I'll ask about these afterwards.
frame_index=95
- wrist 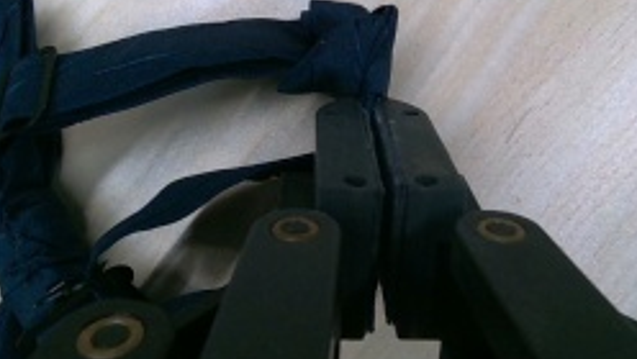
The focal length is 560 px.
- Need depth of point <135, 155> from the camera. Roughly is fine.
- Judging by eye, point <135, 155> is 123 millimetres from the camera.
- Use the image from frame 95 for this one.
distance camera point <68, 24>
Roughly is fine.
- Point <68, 24> is at a depth of 124 millimetres.
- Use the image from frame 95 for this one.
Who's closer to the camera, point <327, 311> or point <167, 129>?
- Between point <167, 129> and point <327, 311>, the nearer to the camera turns out to be point <327, 311>.
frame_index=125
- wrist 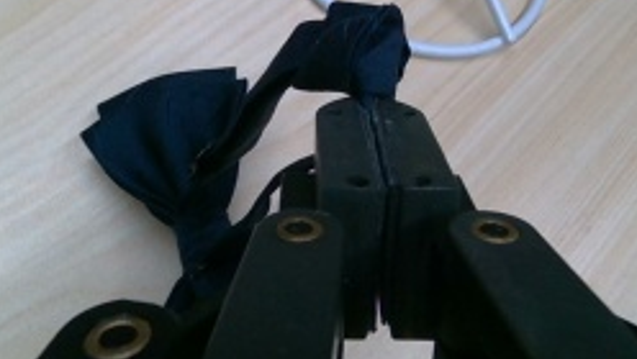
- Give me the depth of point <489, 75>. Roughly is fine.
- The camera sees point <489, 75> at a depth of 242 millimetres.
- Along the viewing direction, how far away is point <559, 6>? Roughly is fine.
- Point <559, 6> sits 267 millimetres from the camera.
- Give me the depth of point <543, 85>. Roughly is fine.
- From where the picture was taken, point <543, 85> is about 247 millimetres away.
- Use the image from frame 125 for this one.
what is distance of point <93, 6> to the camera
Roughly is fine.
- Point <93, 6> is at a depth of 209 millimetres.
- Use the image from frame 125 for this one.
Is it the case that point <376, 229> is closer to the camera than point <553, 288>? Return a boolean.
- false
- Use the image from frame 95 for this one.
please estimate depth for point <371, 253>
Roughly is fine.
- The distance from the camera to point <371, 253> is 85 millimetres.
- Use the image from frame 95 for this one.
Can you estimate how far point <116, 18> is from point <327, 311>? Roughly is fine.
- Between point <327, 311> and point <116, 18>, the distance is 91 millimetres.
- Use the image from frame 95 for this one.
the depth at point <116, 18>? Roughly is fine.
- The range from the camera to point <116, 18> is 123 millimetres.
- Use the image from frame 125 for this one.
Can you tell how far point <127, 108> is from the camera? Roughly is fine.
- Looking through the camera, point <127, 108> is about 181 millimetres away.
